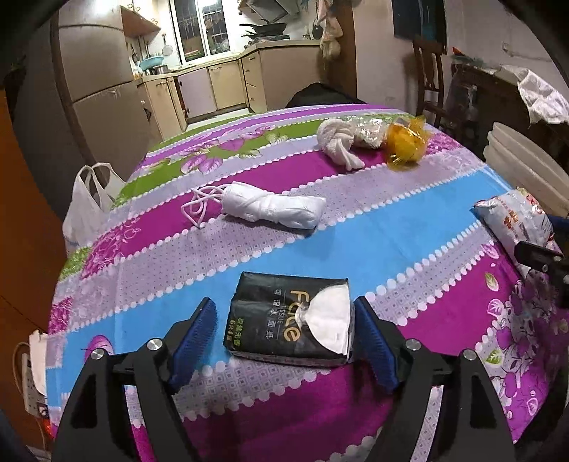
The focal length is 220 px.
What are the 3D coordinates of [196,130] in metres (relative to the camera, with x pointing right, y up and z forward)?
(-0.184, 0.236, 0.392)

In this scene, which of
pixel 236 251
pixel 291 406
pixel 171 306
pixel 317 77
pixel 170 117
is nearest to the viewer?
pixel 291 406

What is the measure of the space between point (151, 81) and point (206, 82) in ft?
4.500

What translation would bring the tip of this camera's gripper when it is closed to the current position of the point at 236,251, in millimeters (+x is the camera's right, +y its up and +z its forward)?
(-35, 28, 30)

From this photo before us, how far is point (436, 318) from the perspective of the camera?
105mm

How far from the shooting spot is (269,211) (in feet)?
0.537

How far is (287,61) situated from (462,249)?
1624 mm

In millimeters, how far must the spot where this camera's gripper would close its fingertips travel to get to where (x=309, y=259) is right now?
34

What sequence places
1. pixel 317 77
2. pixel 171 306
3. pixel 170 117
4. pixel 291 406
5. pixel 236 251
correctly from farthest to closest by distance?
pixel 170 117
pixel 317 77
pixel 236 251
pixel 171 306
pixel 291 406

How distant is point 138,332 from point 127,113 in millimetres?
1037

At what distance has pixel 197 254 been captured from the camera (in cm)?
16.2

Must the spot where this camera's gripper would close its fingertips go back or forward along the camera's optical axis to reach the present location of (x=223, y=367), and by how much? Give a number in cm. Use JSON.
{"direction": "back", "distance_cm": 2.6}

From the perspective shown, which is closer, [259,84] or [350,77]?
[350,77]

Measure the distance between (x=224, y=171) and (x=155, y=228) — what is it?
0.106 meters

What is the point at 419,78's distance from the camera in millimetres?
926

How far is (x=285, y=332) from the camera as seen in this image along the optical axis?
0.325 ft

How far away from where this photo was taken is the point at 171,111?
1574 mm

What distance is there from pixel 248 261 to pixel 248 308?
0.050m

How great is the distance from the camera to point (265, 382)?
0.319ft

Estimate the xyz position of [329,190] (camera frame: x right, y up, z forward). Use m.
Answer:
(0.042, 0.048, 0.196)

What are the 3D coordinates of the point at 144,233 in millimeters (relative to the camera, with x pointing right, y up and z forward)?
(-141, 9, 189)

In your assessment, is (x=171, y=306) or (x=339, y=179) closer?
(x=171, y=306)

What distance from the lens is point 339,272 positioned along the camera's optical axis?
13.8cm

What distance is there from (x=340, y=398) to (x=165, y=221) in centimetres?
20.9

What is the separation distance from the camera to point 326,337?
0.095 m

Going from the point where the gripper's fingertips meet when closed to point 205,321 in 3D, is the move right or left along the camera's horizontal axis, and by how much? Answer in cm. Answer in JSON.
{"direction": "left", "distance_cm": 3.9}
